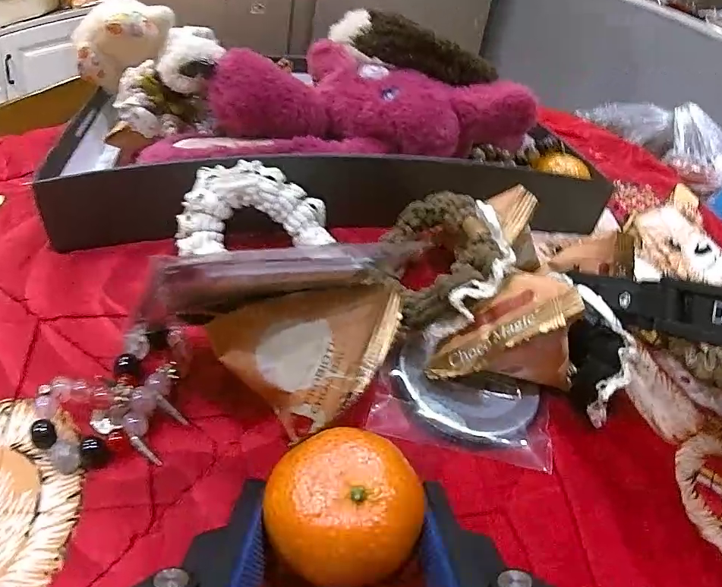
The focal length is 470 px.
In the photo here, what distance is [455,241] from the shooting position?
190 millimetres

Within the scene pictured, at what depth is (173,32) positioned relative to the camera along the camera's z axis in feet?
0.904

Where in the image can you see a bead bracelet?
(108,406)

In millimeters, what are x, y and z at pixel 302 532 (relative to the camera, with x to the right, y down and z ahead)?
(-12, 49, 86)

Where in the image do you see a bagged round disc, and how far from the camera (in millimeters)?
[465, 406], 152 millimeters

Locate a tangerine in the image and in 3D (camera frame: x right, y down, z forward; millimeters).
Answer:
(336,528), at (-5, 47, 86)

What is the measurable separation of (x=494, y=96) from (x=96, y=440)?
0.796 ft

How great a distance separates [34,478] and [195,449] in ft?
0.178

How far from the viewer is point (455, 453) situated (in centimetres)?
14.1

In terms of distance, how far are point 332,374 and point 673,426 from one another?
0.151 metres

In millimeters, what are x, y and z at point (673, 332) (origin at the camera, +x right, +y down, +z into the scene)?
(99, 8, 124)

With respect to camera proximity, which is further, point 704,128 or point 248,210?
point 704,128

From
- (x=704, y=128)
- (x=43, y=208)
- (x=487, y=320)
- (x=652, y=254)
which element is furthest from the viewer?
(x=704, y=128)

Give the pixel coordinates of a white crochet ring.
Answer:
(245, 209)

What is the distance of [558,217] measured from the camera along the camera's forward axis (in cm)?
25.9

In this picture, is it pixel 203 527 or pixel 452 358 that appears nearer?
pixel 203 527

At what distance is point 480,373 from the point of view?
0.510ft

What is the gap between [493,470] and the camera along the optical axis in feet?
0.452

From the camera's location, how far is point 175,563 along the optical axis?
0.328 feet

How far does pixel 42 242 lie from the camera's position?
0.635 feet

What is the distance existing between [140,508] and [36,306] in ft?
0.349
